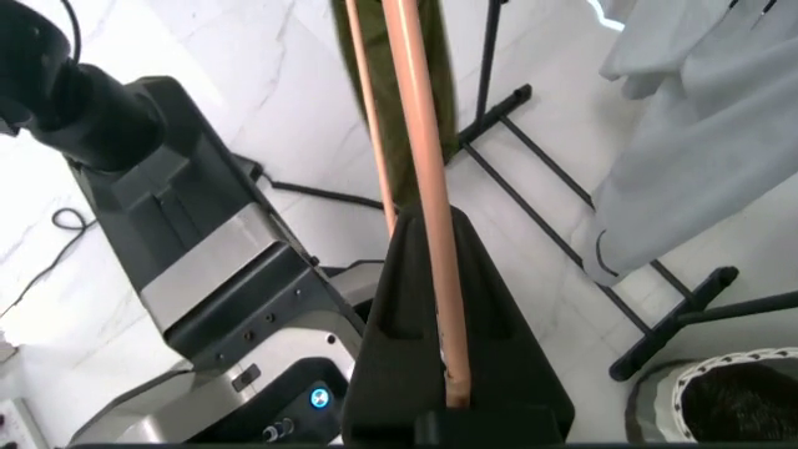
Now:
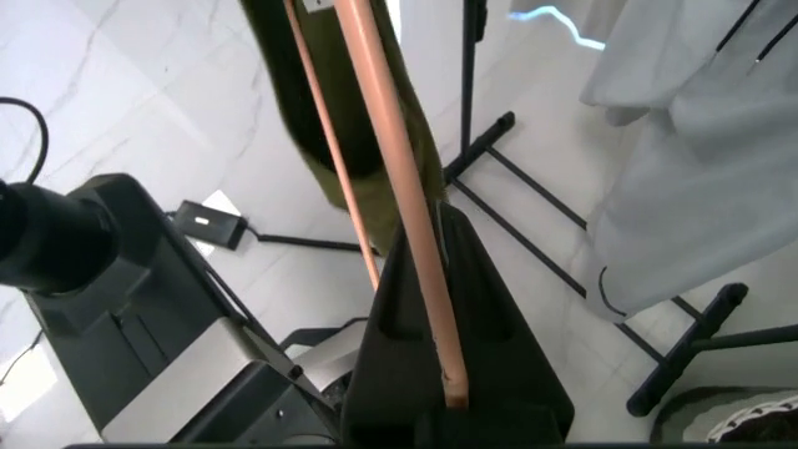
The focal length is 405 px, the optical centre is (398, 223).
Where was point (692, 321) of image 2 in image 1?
[682, 298]
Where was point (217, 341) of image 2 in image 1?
[247, 222]
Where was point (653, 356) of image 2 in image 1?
[641, 327]
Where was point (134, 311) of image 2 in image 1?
[173, 194]
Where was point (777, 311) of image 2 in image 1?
[764, 296]
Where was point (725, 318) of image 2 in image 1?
[713, 297]
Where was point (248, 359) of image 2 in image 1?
[274, 239]
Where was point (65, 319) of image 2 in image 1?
[112, 196]
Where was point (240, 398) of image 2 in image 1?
[263, 273]
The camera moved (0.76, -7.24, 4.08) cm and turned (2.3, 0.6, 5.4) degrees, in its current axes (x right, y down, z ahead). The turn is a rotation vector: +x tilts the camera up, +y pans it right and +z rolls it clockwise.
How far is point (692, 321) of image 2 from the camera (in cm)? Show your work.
In image 1: (682, 298)
Lens distortion: small
Without the rotation = (682, 298) rotated by (-2.3, -0.6, -5.4) degrees = (684, 287)
Shift in y = 287 − 321 = -34 px
Pixels from centre = 287 − 223 = 64 px
Depth = (focal length × move down − pixels from centre × move ahead) / shift = (405 × (-7.24) − 64 × 4.08) / (-34) = (-2932.2 − 261.12) / (-34) = -3193.32 / (-34) = 93.9 cm
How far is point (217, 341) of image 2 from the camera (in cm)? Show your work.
In image 1: (247, 222)
Lens distortion: small
Without the rotation = (247, 222) rotated by (-2.3, -0.6, -5.4) degrees = (243, 253)
Shift in y = 253 − 341 = -88 px
Pixels from centre = 253 − 223 = 30 px
Depth = (focal length × move down − pixels from centre × move ahead) / shift = (405 × (-7.24) − 30 × 4.08) / (-88) = (-2932.2 − 122.4) / (-88) = -3054.6 / (-88) = 34.7 cm
